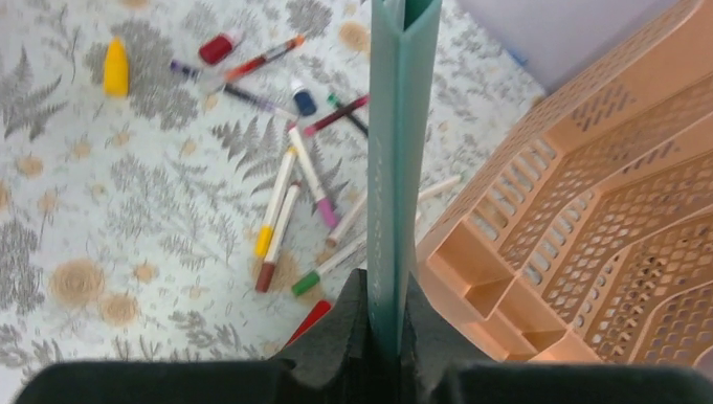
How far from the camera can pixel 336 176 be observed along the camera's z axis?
20.48 inches

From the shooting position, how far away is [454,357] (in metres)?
0.076

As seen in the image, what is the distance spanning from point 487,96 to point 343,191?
262 millimetres

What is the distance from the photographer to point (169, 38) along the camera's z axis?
1.673 ft

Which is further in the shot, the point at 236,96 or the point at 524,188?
the point at 524,188

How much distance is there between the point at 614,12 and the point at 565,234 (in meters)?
0.284

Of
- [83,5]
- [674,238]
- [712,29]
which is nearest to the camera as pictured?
[712,29]

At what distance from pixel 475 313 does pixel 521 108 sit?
347 millimetres

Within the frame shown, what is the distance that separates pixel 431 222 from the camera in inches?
21.29

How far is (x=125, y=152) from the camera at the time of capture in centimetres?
46.0

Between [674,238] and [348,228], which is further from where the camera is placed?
[674,238]

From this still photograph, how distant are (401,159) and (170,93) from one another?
0.471 m

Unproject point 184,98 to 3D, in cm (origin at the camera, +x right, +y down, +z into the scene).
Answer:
(-18.0, -10.8, 49.4)

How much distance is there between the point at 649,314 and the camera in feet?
1.899

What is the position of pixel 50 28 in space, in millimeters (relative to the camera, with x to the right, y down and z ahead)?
(-302, -171, 475)

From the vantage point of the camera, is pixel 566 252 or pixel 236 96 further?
pixel 566 252

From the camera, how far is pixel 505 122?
2.040 feet

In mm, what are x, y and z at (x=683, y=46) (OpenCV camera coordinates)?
(331, -158, 440)

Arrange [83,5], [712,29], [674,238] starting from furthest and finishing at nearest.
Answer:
[674,238] > [83,5] > [712,29]

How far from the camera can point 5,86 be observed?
44.6 cm

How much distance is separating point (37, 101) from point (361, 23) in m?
0.367

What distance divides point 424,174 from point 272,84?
207mm

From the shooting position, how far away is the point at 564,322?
452 mm
